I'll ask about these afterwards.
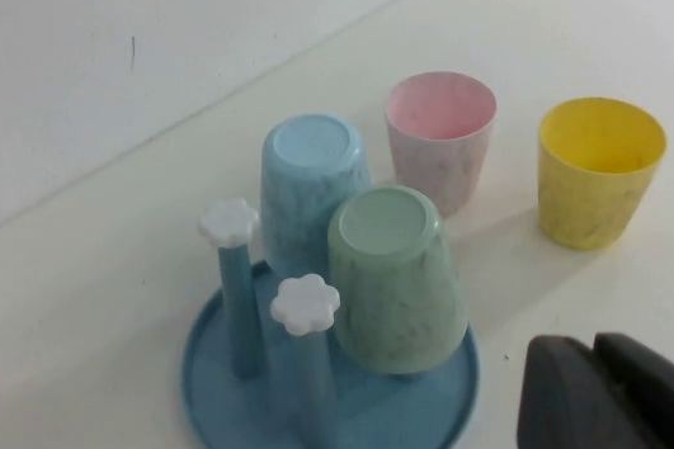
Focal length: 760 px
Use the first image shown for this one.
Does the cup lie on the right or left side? Right.
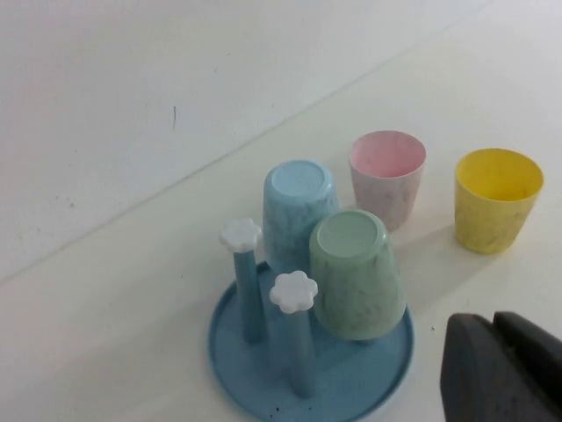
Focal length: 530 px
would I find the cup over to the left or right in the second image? Right.
